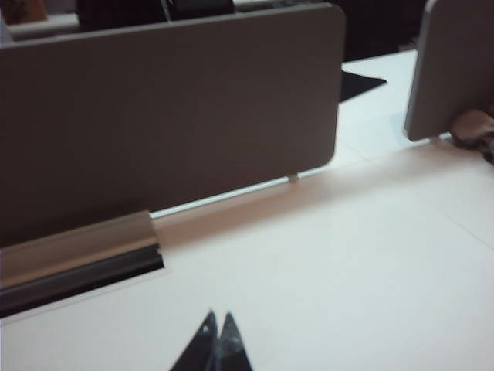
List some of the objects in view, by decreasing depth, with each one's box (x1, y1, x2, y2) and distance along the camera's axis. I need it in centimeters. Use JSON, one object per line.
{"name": "gray desk divider panel", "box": [404, 0, 494, 140], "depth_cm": 79.6}
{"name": "gray desk divider panel", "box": [0, 4, 344, 247], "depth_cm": 56.2}

